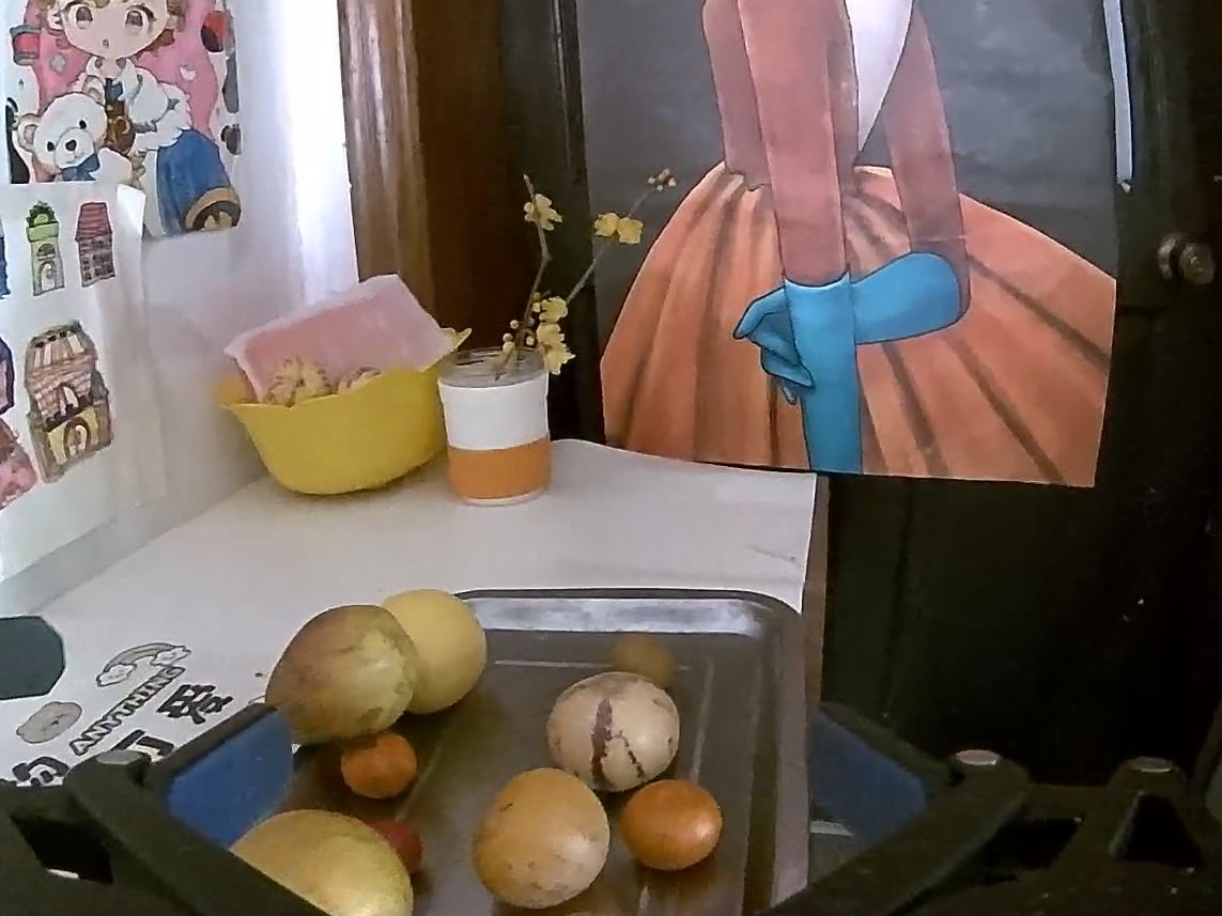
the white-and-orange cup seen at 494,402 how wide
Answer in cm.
That'd be about 7.6 centimeters.
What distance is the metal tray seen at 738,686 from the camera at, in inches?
Looks like 13.8 inches.
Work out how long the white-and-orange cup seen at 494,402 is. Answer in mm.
115 millimeters or so.
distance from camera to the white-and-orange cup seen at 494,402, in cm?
It's about 57.0 centimeters away.
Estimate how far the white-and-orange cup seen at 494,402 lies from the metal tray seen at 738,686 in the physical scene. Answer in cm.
About 29.8 centimeters apart.
